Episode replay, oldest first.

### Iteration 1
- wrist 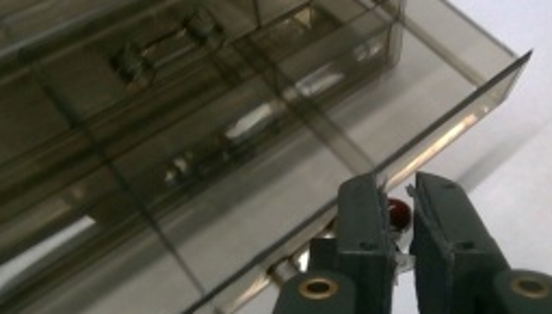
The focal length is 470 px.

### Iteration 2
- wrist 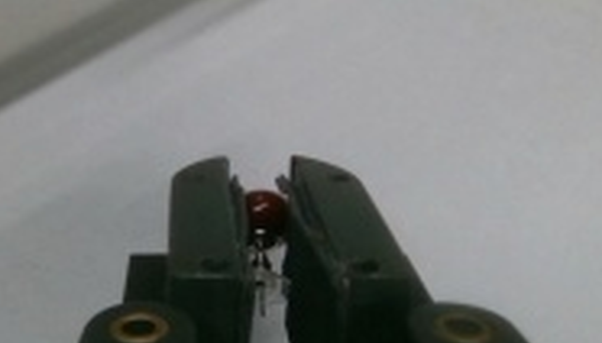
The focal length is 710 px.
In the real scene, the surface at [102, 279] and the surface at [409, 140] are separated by 6.7 cm, point to point.
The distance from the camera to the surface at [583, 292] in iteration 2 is 13.8 cm.
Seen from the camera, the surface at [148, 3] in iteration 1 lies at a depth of 14.7 cm.
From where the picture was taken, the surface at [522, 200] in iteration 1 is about 20.5 cm away.
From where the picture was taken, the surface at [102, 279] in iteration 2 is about 11.9 cm away.
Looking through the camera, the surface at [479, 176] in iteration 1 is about 21.5 cm away.
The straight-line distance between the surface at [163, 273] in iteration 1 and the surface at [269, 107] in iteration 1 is 8.6 cm.
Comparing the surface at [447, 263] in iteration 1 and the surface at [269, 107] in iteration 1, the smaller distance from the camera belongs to the surface at [447, 263] in iteration 1.
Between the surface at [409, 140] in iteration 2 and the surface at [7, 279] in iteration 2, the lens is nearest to the surface at [7, 279] in iteration 2.
